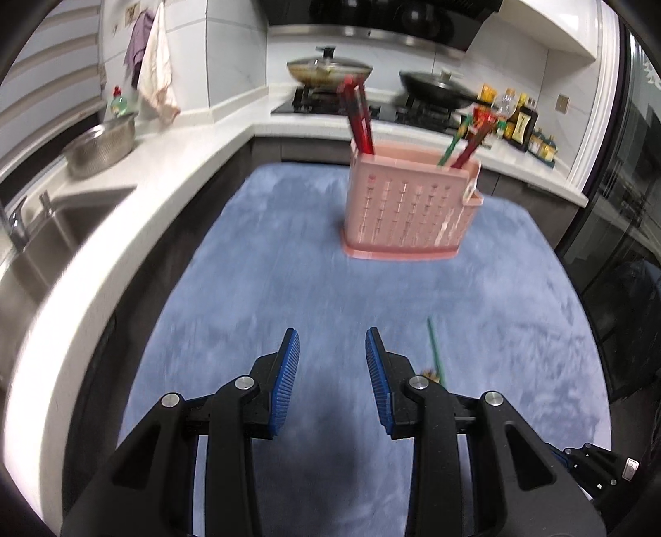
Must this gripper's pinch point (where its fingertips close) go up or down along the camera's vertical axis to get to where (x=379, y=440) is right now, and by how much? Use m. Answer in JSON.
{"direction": "down", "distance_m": 0.128}

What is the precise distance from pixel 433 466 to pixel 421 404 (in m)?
0.026

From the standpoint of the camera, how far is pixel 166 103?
516mm

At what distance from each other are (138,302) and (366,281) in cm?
33.7

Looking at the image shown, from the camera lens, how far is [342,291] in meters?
0.315

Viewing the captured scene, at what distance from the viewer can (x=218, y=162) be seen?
477mm

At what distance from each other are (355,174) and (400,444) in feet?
0.949

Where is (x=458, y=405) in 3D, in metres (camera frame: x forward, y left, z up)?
(0.069, -0.043, -0.046)

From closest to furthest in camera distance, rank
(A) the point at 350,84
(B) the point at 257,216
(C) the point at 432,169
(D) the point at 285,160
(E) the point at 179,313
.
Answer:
(A) the point at 350,84 → (C) the point at 432,169 → (E) the point at 179,313 → (B) the point at 257,216 → (D) the point at 285,160

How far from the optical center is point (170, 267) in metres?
0.386

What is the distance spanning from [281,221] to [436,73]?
1145mm

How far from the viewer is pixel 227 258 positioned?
1.111 feet

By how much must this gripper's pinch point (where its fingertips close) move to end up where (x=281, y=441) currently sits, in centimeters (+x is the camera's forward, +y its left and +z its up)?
(6.1, 4.6, -12.5)

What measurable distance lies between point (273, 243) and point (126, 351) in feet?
0.918

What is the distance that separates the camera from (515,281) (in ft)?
1.132

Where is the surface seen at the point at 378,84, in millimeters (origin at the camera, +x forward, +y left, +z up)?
(966, -224, 879)

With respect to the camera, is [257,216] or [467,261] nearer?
[467,261]

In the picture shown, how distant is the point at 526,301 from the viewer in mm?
318

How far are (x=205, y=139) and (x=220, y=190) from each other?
0.149 meters

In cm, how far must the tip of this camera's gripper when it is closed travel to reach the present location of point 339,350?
14.1

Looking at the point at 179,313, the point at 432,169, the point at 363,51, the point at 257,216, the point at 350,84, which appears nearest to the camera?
the point at 350,84

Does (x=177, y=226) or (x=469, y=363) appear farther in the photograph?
(x=177, y=226)

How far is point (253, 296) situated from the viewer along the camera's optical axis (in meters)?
0.300

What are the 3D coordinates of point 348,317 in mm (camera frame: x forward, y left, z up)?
(289, -20, -57)

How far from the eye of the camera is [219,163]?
48.5cm

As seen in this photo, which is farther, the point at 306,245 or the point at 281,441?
the point at 306,245

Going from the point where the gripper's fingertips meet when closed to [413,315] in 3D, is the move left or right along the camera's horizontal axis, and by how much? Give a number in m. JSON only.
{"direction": "right", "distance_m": 0.100}
